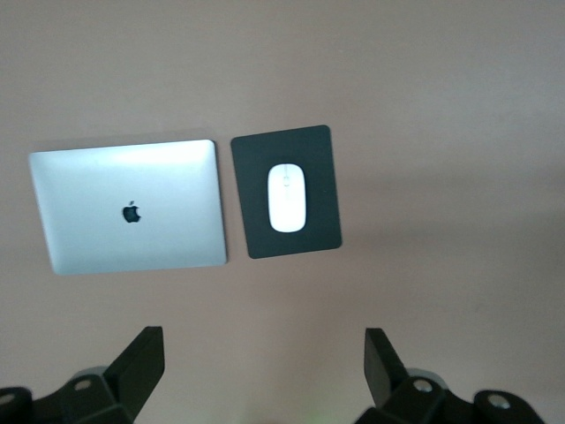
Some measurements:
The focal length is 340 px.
Q1. Which of the two, the silver laptop or the white mouse, is bigger when measured along its longest axis? Reply in plain English.
A1. Judging true size, the larger of the silver laptop and the white mouse is the silver laptop.

Q2. I'd like to know the width of the silver laptop. Reply in plain English.
A2. The span of the silver laptop from edge to edge is 0.211 meters.

Q3. With the gripper opened to 0.1 meters, will the white mouse fit between the fingers? Answer yes or no.
A3. yes

Q4. Find the real distance, not the image one, between the white mouse near column 285, row 181 and the silver laptop near column 124, row 208. Reply in plain English.
A4. The silver laptop near column 124, row 208 lies at a distance from the white mouse near column 285, row 181 of about 0.273 meters.

